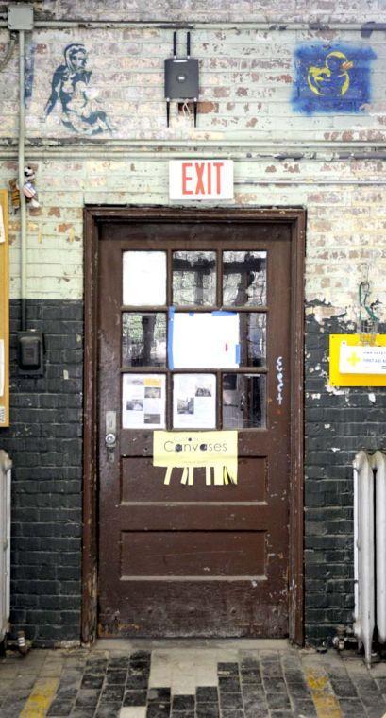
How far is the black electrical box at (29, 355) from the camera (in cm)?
427.7
